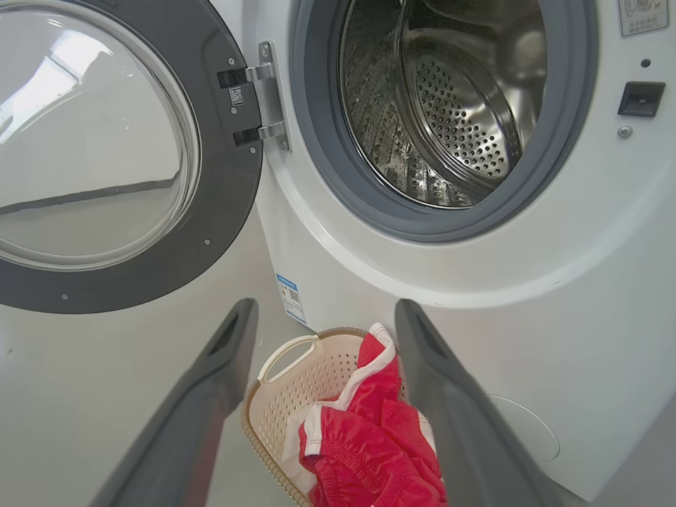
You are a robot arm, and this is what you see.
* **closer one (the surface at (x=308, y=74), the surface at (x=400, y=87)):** The surface at (x=308, y=74)
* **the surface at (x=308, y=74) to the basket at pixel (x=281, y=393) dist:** 47.2 cm
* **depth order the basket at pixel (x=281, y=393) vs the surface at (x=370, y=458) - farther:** The basket at pixel (x=281, y=393)
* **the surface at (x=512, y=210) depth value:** 35.5 cm
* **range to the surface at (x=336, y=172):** 51.4 cm
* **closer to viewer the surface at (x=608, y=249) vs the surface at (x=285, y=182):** The surface at (x=608, y=249)
